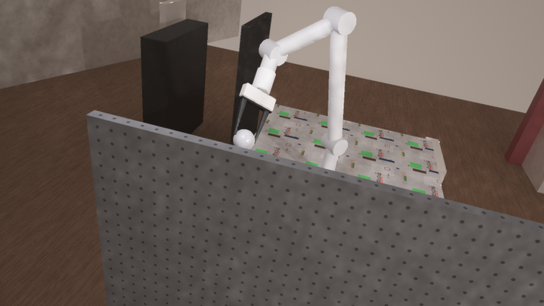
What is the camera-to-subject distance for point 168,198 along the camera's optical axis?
637 mm

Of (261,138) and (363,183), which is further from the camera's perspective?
(261,138)

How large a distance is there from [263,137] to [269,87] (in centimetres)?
54.0

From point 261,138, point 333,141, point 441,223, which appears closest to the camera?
point 441,223

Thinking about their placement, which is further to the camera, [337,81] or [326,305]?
[337,81]

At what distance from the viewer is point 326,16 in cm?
116.9

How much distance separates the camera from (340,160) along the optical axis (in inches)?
66.04

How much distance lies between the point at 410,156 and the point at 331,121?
0.620 meters

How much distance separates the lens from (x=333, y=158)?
1445 millimetres

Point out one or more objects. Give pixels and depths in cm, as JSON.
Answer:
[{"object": "ball", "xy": [244, 139], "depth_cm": 118.4}]

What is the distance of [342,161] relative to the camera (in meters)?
1.675

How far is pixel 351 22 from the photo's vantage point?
1151 mm

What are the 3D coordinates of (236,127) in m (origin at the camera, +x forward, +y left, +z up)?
(1.197, 0.108, 0.078)

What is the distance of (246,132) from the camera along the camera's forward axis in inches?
47.00

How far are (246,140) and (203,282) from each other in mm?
549

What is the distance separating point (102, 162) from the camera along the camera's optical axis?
638 mm

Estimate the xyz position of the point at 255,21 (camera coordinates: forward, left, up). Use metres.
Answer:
(2.725, 0.116, 0.909)

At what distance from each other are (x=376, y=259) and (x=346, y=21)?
0.776 m
